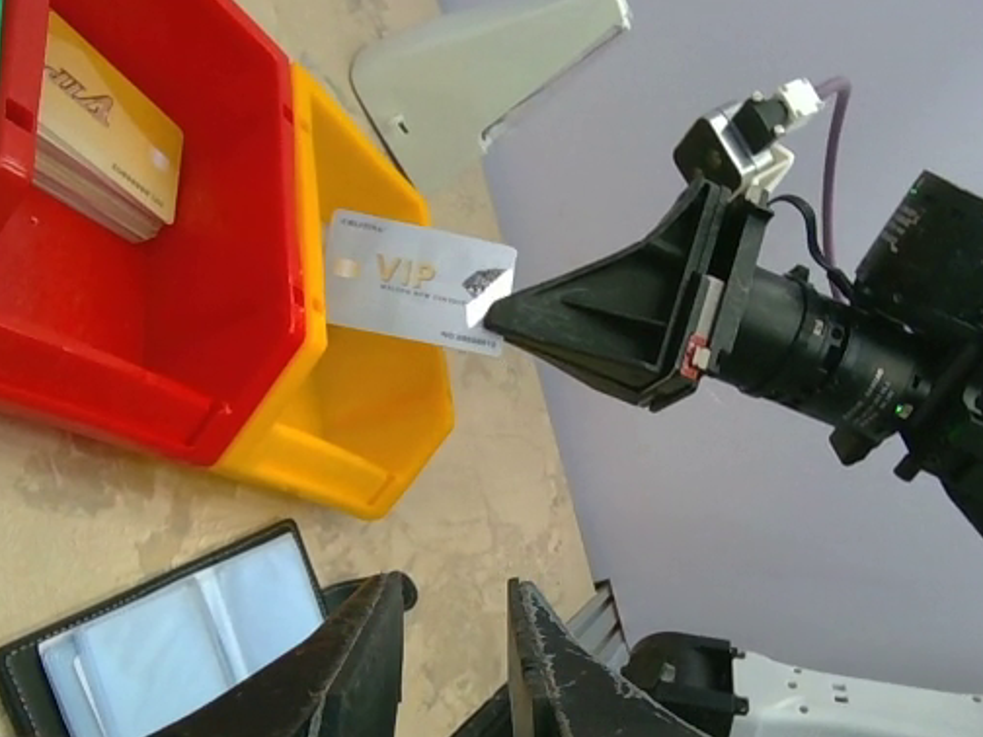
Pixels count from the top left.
- Gripper needs to go left or right to reach the yellow bin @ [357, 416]?
A) left
B) right
- A) left
- what's the forward distance to the yellow bin from the fingertips along the gripper's axis
A) 211 mm
B) 98 mm
- A) 211 mm
- With respect to the gripper, is the white VIP credit card located on the left or on the right?
A) left
B) right
- A) left
- I need the approach-axis distance from the fingertips to the white VIP credit card.
A) 209 mm
B) 103 mm
C) 25 mm
D) 51 mm
- A) 209 mm
